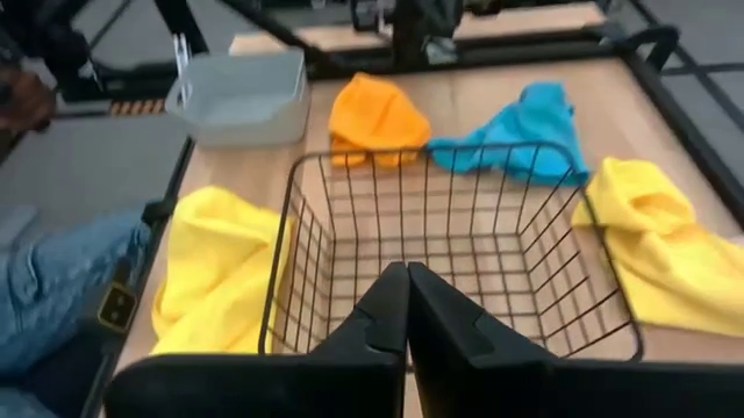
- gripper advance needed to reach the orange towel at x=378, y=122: 16.7 inches
